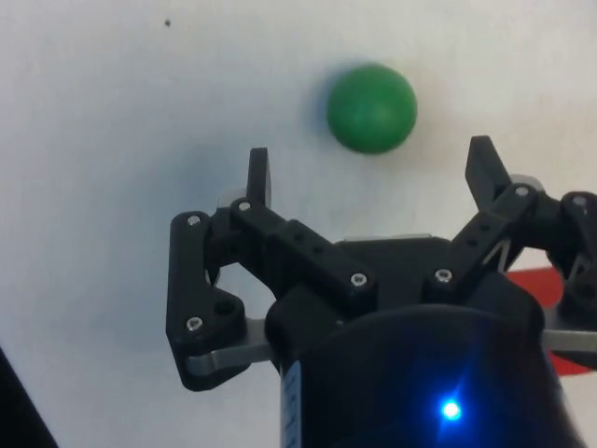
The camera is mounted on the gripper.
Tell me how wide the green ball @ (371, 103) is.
Something like 1.6 inches.
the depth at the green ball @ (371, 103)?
About 10.2 inches.
